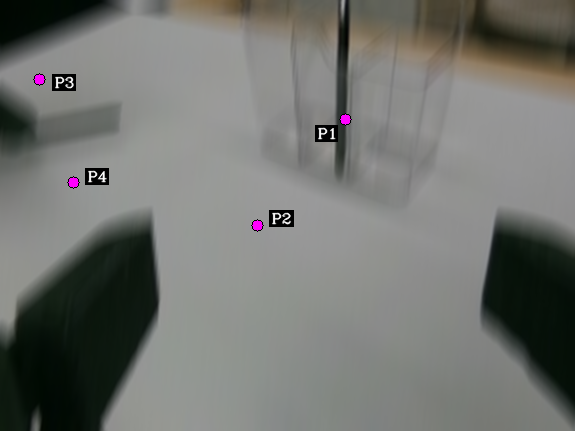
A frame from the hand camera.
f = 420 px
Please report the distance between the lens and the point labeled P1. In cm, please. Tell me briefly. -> Roughly 26.5 centimeters from the viewpoint.
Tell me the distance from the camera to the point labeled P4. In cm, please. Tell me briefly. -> 31.9 centimeters, roughly.
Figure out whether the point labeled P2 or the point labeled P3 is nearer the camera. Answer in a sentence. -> It's the point labeled P2.
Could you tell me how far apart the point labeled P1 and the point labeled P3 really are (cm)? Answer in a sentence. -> My estimate is 38.0 centimeters.
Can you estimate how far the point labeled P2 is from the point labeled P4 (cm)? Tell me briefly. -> Best guess: 15.7 centimeters.
